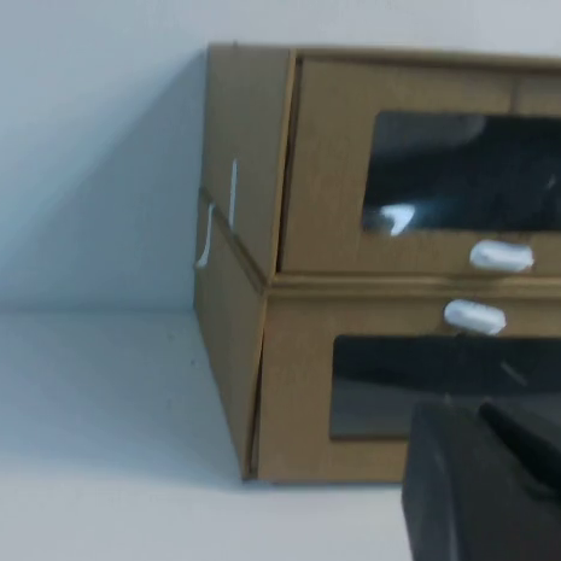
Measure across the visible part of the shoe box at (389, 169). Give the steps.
Real size ≈ 12.4 cm
Edges: (389, 53), (389, 274)
Apparent size = 274 - 53 = 221 px
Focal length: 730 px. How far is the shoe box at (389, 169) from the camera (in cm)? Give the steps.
Depth = focal length * real size / apparent size = 730 * 12.4 / 221 = 41.0 cm
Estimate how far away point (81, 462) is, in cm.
48.9
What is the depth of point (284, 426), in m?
0.46
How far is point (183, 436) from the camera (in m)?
0.53
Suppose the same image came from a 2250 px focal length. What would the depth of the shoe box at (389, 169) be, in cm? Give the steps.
Depth = focal length * real size / apparent size = 2250 * 12.4 / 221 = 126.2 cm
